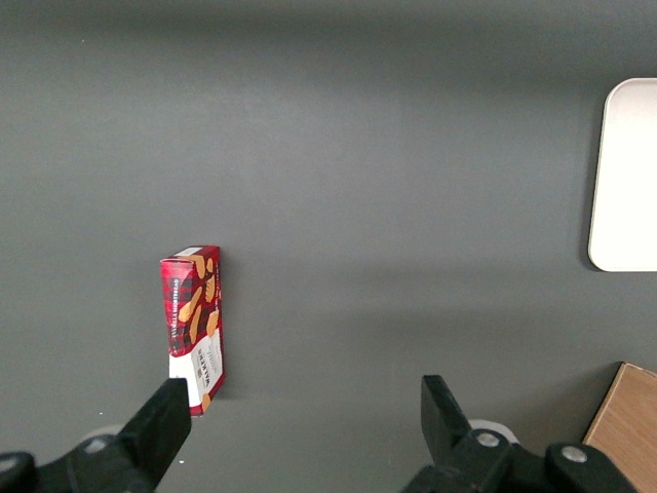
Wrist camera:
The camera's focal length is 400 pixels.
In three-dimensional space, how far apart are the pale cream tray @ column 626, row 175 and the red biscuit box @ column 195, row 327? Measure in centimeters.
60cm

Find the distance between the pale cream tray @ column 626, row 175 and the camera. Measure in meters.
0.54m

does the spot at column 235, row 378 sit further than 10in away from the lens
yes

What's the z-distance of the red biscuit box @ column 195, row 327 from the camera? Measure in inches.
19in

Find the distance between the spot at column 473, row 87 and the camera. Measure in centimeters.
52cm

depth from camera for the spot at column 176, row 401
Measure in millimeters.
129mm

